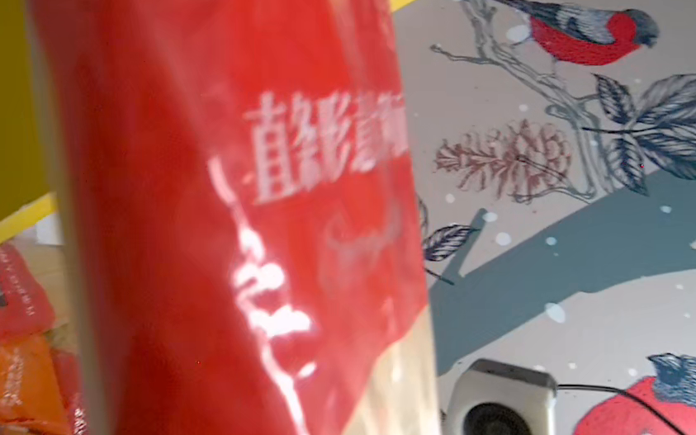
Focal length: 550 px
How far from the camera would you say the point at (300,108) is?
That's 8 cm.

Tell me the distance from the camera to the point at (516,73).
About 88 cm from the camera.

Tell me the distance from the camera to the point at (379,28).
That's 10 cm.

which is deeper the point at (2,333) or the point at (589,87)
the point at (589,87)

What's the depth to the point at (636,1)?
Somewhere near 90 cm.

